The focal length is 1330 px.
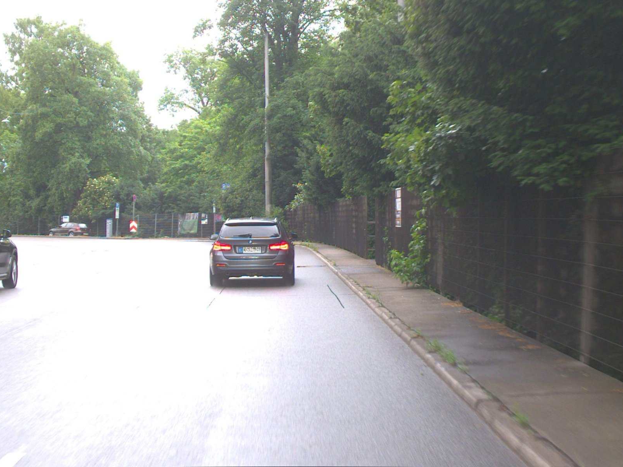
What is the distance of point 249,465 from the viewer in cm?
815

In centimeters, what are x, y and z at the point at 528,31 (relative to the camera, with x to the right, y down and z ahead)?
(184, -170, 1131)

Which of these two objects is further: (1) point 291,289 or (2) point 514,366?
(1) point 291,289

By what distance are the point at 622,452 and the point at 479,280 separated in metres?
11.2

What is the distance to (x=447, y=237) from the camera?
2293cm

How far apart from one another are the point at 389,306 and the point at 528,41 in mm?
9603

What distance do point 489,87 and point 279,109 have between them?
62637 millimetres

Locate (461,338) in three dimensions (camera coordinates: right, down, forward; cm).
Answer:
(165, 115, 1471)

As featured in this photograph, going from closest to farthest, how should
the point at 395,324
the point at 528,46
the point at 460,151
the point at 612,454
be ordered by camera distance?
the point at 612,454
the point at 528,46
the point at 460,151
the point at 395,324

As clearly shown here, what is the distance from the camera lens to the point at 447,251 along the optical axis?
2268cm

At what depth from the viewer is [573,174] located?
11755 mm

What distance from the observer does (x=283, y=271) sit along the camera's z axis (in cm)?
2721

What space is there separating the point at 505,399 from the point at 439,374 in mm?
2352

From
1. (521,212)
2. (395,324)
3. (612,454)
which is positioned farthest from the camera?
(395,324)

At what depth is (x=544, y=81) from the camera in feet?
39.2

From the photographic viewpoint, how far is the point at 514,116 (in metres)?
11.7

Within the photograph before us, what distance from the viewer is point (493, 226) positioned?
1771cm

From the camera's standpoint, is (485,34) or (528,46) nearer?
(528,46)

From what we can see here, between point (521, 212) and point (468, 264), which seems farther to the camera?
point (468, 264)

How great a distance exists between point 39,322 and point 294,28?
203 feet

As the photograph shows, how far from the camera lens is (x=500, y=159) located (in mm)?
14749

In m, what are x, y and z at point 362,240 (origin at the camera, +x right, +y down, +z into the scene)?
(1.81, 0.26, 47.46)

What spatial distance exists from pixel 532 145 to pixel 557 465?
473cm
